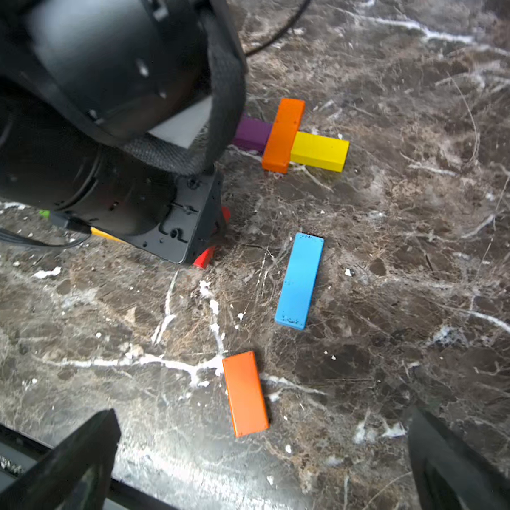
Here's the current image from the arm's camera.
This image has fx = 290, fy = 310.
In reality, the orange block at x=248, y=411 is 0.03 m wide.
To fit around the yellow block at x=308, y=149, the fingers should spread 0.03 m.
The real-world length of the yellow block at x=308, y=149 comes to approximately 0.06 m.
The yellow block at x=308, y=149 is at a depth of 0.32 m.
